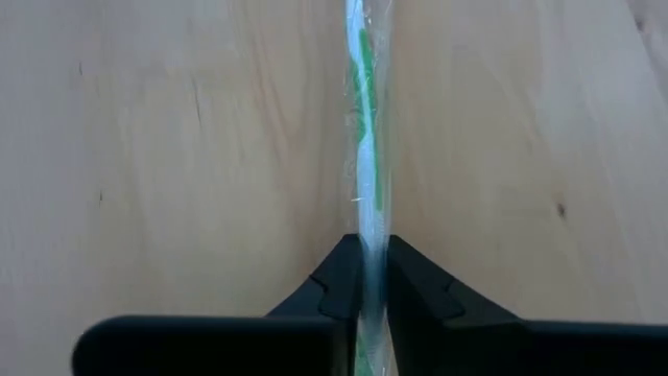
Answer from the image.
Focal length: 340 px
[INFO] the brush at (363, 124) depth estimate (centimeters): 11.4
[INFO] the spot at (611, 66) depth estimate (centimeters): 11.8
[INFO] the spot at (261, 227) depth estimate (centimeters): 10.9
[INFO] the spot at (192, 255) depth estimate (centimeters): 10.8
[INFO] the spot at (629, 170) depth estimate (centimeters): 11.3
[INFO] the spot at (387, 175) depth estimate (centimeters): 11.2
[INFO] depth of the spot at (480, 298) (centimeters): 6.6
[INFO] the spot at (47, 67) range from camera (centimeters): 11.5
